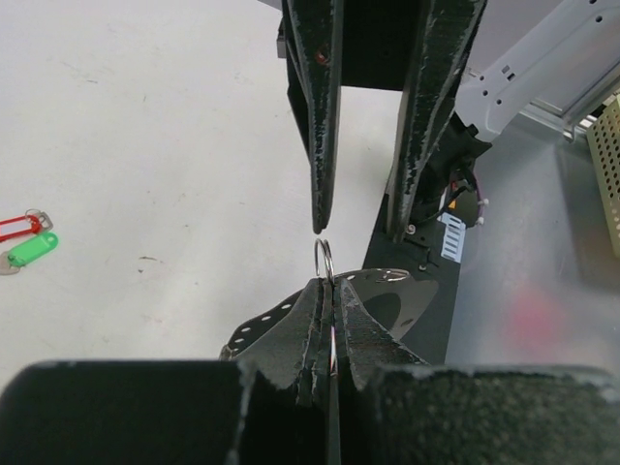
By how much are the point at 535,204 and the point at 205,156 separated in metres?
0.50

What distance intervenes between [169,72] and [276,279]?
336mm

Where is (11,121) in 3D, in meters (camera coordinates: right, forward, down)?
(-0.352, 0.517, -0.131)

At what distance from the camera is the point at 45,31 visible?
0.59 meters

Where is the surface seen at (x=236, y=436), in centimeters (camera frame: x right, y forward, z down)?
(-0.6, 3.2, 1.6)

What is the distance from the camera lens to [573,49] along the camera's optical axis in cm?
39.8

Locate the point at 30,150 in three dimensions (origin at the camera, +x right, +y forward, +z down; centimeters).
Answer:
(-32.3, 50.5, -9.5)

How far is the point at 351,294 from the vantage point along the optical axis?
0.404ft

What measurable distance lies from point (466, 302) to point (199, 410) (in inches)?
21.83

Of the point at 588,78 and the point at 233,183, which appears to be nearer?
the point at 233,183

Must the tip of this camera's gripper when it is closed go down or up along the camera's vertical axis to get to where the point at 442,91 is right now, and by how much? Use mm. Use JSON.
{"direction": "up", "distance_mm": 66}

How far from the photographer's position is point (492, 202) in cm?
62.7

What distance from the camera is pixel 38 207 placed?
47.7 centimetres

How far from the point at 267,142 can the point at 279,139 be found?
18 mm

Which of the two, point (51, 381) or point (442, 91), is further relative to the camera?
point (442, 91)

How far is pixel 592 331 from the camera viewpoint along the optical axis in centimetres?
55.8

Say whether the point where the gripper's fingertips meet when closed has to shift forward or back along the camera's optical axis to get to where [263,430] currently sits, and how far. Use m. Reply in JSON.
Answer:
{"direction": "back", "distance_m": 0.108}

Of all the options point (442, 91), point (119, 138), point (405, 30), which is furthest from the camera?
point (119, 138)

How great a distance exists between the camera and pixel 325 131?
141mm

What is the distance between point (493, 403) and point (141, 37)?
0.70 m

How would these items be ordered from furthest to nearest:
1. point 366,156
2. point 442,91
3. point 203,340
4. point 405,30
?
point 366,156 → point 203,340 → point 405,30 → point 442,91

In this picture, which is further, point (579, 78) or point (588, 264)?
point (579, 78)

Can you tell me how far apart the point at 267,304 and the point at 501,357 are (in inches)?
11.80

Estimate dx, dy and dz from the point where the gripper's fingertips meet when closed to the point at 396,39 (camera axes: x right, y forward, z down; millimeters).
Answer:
(28, 25, -101)

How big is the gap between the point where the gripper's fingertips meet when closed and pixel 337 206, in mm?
416

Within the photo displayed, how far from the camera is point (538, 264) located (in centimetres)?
59.1

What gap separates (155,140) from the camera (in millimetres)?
546
